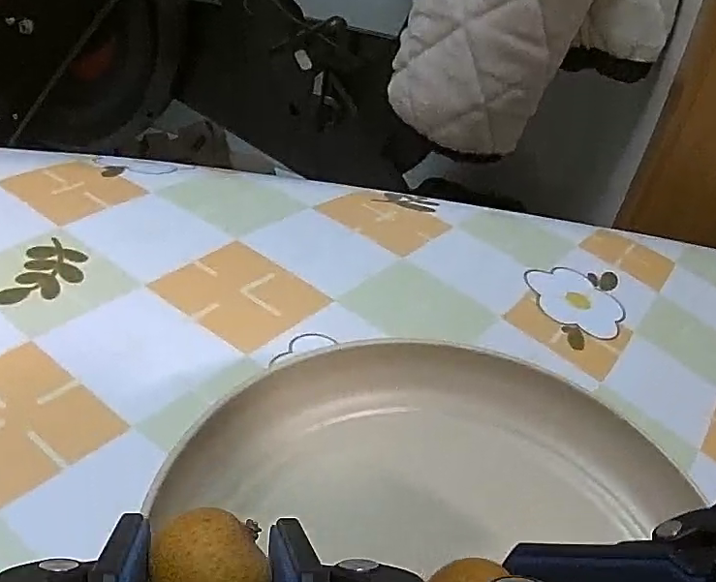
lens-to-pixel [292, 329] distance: 28.6 cm
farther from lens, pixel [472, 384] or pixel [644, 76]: pixel [644, 76]
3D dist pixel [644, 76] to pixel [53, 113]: 92.6 cm
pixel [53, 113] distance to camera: 114.0 cm
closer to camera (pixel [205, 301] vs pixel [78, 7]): pixel [205, 301]
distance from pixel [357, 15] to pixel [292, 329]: 106.3 cm
